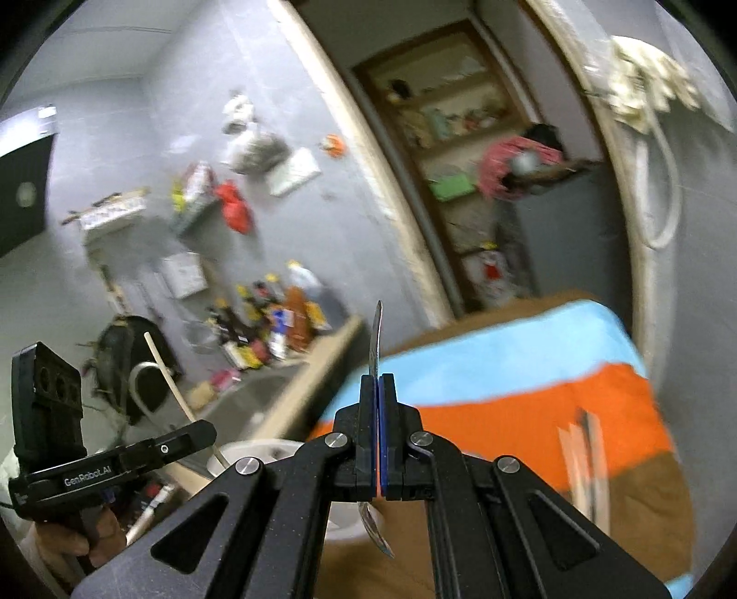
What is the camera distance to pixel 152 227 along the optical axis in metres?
0.81

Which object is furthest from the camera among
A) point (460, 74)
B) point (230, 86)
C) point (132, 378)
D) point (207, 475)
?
point (460, 74)

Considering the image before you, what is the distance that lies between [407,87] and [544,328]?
193.7cm

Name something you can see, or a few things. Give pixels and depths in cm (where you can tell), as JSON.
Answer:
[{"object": "fork", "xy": [585, 442], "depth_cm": 21.9}, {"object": "metal spoon", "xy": [377, 341]}, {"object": "basket", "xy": [258, 453]}]

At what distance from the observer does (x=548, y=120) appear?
1144 millimetres

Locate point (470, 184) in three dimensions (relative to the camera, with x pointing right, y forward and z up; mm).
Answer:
(645, 1618, 815)

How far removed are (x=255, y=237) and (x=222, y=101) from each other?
0.54 meters

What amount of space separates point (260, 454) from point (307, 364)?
1.454 feet

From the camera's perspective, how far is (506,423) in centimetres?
30.8

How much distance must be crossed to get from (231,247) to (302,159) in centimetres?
45.3

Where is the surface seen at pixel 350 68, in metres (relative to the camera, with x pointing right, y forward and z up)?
(-0.146, 1.490, 1.755)

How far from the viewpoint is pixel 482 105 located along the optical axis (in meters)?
1.47

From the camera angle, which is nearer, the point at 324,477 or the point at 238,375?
the point at 324,477

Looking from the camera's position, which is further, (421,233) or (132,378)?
(421,233)

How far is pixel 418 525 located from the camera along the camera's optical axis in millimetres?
238

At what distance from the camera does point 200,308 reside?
3.102 ft

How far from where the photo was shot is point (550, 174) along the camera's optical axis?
914mm

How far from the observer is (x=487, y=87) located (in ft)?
4.56
